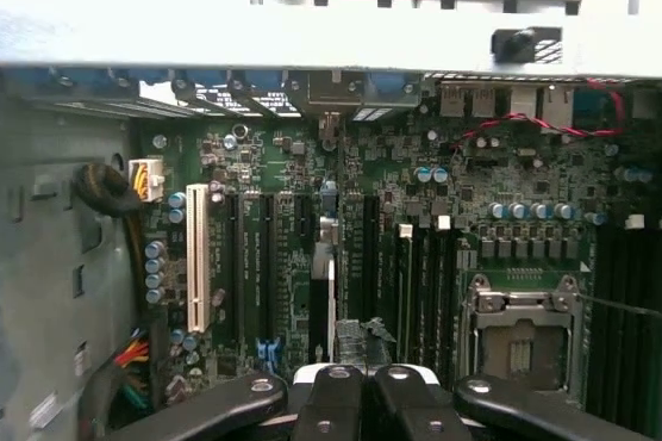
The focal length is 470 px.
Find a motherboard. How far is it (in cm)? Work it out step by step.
Pixel: (441, 223)
Endpoints: (144, 230), (595, 245)
Apparent span = sqrt((595 - 144)^2 + (245 - 230)^2) = 451 px
Real span: about 27.5 cm
Depth = focal length * real span / apparent span = 470 * 27.5 / 451 = 28.7 cm
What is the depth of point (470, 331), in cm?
28.6
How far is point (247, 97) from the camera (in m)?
0.17
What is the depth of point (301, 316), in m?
0.29
